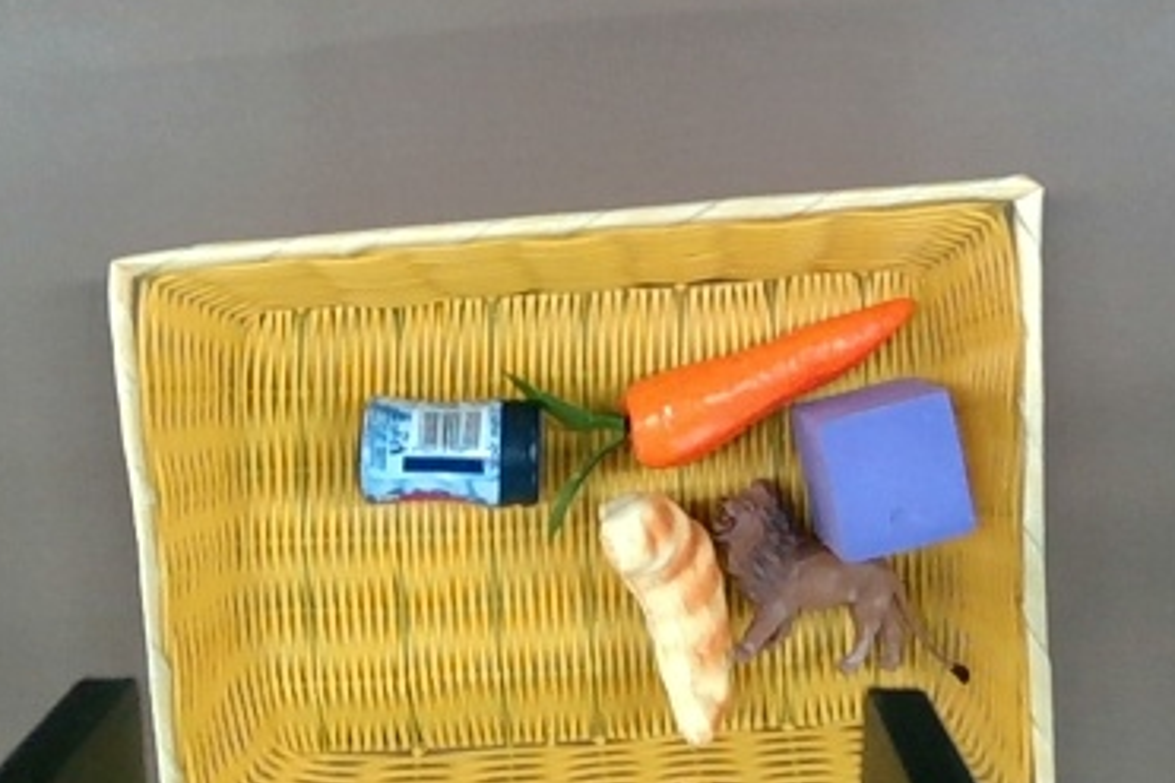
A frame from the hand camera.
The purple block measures 0.06 m across.
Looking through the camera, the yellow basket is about 0.57 m away.
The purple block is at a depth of 0.51 m.
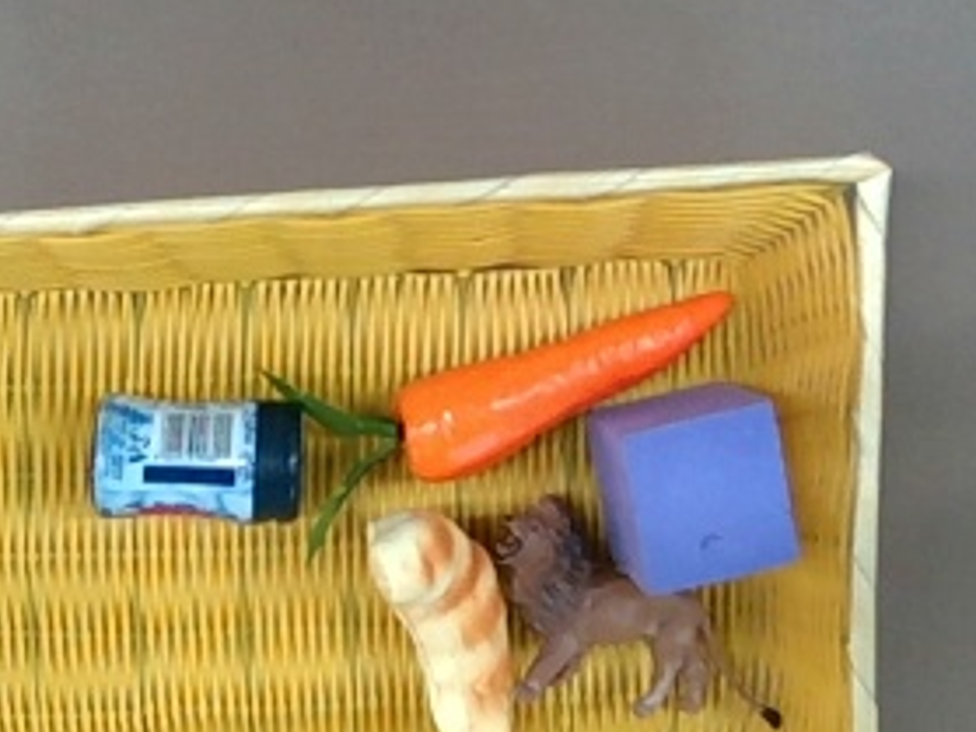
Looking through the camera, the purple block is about 0.49 m away.
